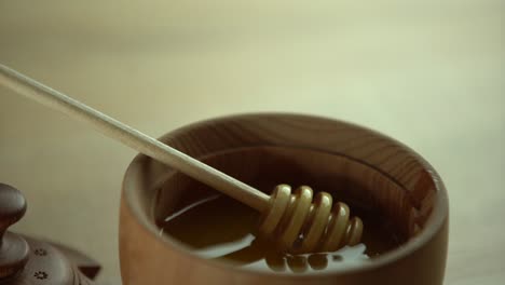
Q: Length of the bowl rim at column 349, row 268 (longest side)?
A: 16.9cm
B: 9.2cm
A: B: 9.2cm
Q: Determine the physical width of the grooved head of honey dipper at column 308, row 221. Answer in centimeters.
A: 2.0cm
Q: From the camera's point of view, which is nearer: the bowl rim at column 349, row 268 or the grooved head of honey dipper at column 308, row 221?
A: the grooved head of honey dipper
B: the bowl rim
A: B: the bowl rim
